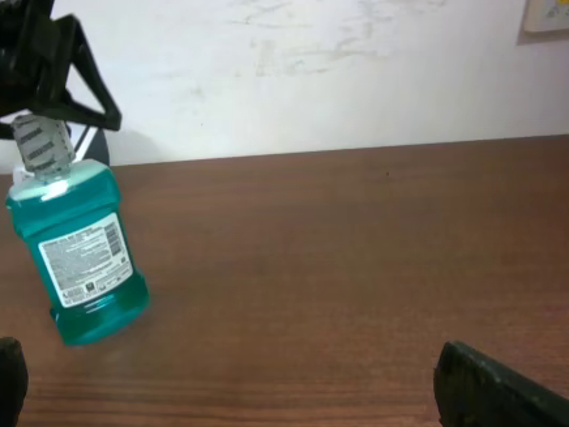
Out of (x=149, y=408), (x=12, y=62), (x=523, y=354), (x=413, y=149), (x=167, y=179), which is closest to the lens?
(x=12, y=62)

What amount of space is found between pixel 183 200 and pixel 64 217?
0.831 ft

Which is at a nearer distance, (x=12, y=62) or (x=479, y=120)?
(x=12, y=62)

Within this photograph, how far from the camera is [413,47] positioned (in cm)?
56.7

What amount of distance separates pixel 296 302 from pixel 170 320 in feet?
0.35

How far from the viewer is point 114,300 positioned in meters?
0.31

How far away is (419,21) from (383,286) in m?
0.36

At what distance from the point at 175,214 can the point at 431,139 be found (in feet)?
1.25

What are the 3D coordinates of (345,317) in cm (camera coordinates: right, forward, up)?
(4.6, 34.1, -8.1)

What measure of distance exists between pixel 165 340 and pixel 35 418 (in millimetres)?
100

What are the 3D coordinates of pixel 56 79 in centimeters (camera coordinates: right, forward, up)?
(-13.1, 22.6, 7.7)

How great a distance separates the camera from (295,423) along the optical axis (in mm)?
264

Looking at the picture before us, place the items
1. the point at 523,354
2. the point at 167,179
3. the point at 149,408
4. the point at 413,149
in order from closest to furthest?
the point at 149,408 → the point at 523,354 → the point at 167,179 → the point at 413,149

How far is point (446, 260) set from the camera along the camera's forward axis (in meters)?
0.40

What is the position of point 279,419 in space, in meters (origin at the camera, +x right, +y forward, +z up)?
(-0.004, 0.266, -0.128)

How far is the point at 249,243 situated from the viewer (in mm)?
432

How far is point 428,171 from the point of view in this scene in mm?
557

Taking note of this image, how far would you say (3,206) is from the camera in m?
0.52

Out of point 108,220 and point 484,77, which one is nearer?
point 108,220

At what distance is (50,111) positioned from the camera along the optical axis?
23.1cm

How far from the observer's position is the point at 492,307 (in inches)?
13.74

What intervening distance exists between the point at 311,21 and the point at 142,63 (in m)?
0.23

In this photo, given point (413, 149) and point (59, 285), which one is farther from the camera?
point (413, 149)
